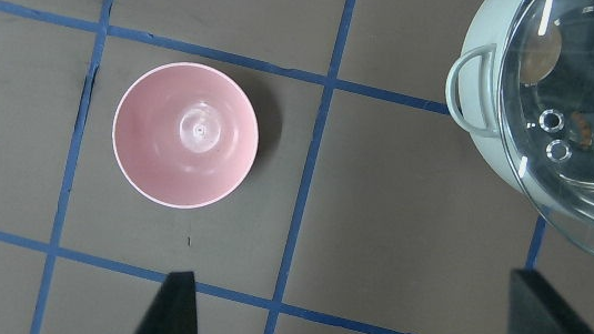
The side offset from the fingertips to the pot at (571, 85) works out to 0.219m right.
To bring the jaws onto the pot at (571, 85) vertically in the wrist view, the gripper should travel 0.037m up.
The pot at (571, 85) lies ahead of the gripper tips, along the gripper axis, by 0.297m.
